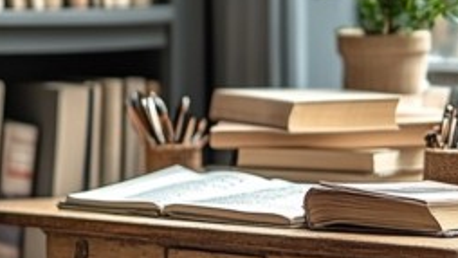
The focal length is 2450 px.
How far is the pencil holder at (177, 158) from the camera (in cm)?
412.9
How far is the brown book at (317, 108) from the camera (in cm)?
393.4
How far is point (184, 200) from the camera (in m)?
3.758
